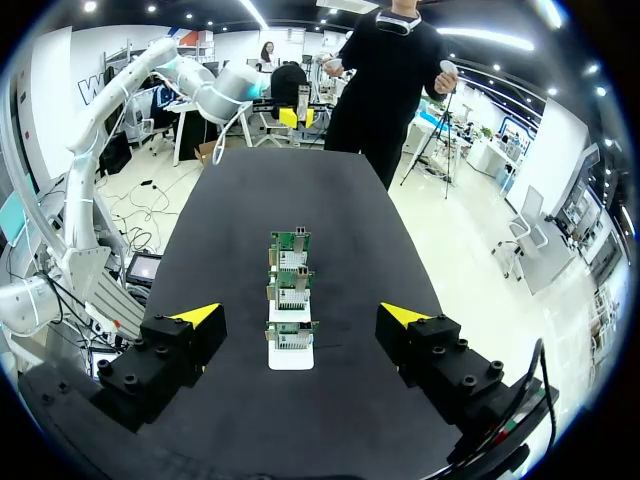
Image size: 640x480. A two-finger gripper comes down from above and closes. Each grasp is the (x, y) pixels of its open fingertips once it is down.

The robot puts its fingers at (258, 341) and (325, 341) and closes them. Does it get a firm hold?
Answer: No

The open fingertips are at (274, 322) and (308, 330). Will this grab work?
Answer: No

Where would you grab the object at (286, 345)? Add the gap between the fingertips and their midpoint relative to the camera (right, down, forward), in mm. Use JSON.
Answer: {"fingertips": [[258, 328], [324, 328]], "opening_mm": 88, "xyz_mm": [-22, 127, 262]}

